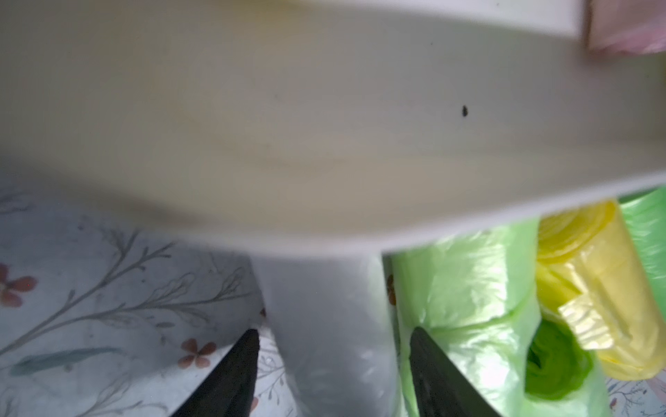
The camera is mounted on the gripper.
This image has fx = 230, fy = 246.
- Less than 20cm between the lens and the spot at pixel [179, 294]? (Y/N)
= Y
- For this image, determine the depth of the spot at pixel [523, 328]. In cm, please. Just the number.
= 9
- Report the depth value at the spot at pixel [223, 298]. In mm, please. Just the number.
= 95
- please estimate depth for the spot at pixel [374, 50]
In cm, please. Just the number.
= 9
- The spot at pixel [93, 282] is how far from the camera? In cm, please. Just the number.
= 8
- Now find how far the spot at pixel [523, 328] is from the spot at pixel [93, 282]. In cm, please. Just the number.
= 15
